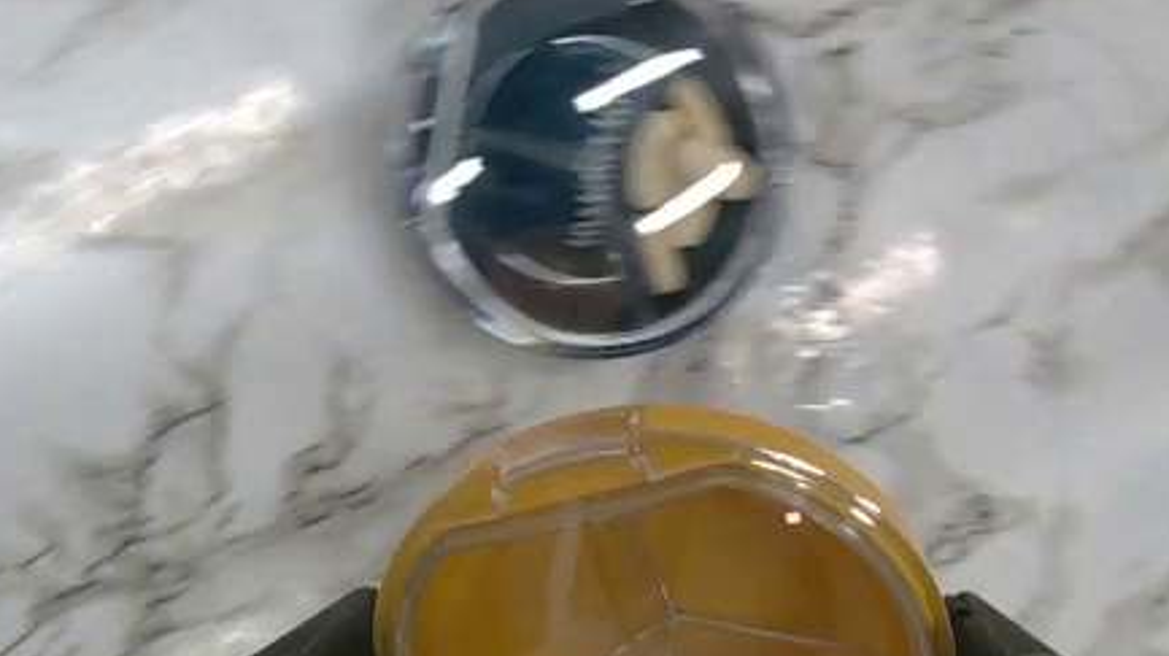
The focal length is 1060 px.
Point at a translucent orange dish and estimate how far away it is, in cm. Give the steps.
Pixel: (668, 643)
Endpoints: (379, 637), (948, 637)
Size in the image = 948 - 379 = 569 px
Real size ≈ 7.1 cm
Distance from the camera = focal length · real size / size in the image = 1060 · 7.1 / 569 = 13.2 cm
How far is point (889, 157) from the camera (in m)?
0.232
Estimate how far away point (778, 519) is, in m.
0.122
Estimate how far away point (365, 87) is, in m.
0.199
